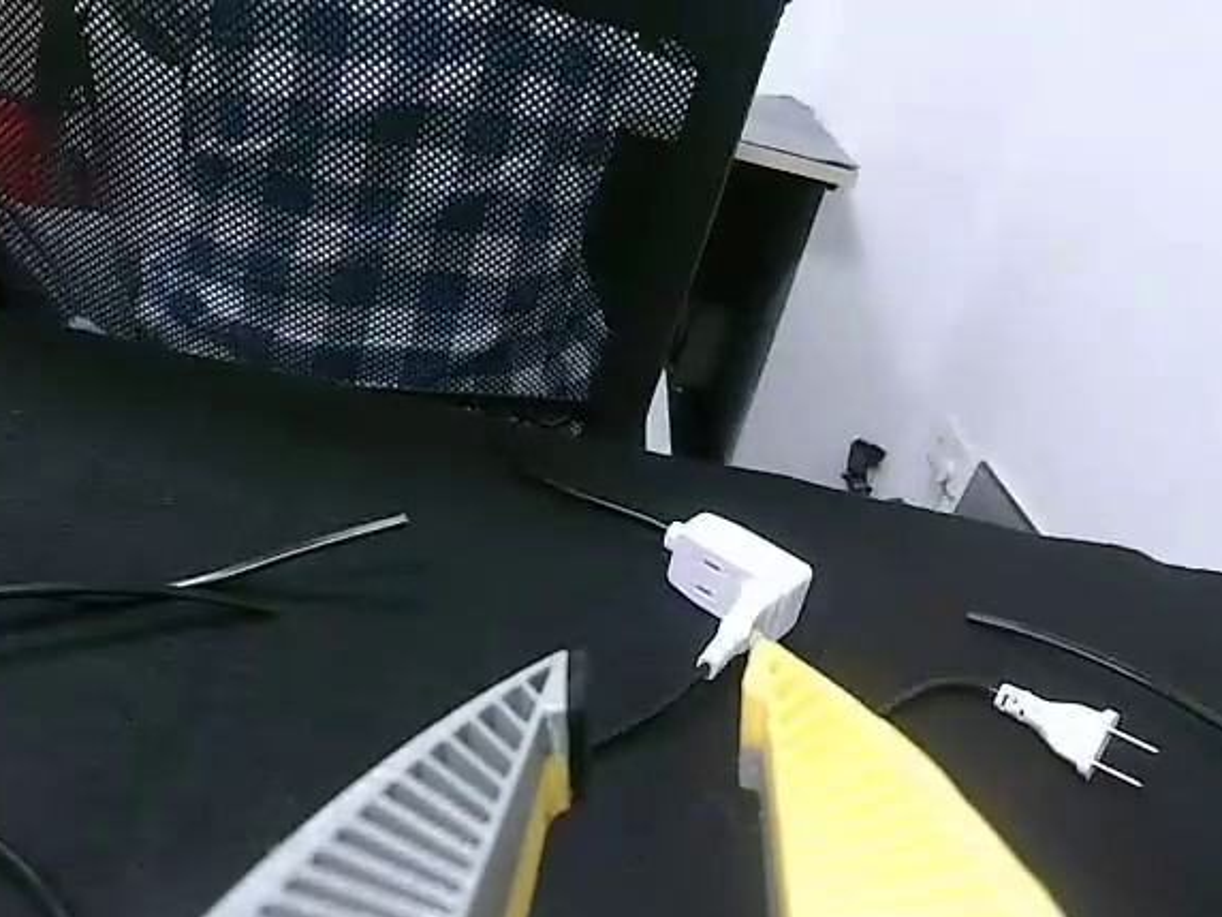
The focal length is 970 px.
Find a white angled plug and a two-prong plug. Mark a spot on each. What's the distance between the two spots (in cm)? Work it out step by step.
White angled plug: at (733, 576), depth ≈ 33.5 cm
Two-prong plug: at (1073, 732), depth ≈ 32.5 cm
Difference across the image ≈ 12.4 cm
Depth difference = 33.5 − 32.5 = 1.0 cm
Distance = √(difference across the image² + depth difference²) = √(12.4² + 1.0²) = 12.4 cm
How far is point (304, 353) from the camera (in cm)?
47.6
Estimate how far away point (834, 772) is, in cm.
10.2
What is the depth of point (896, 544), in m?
0.426
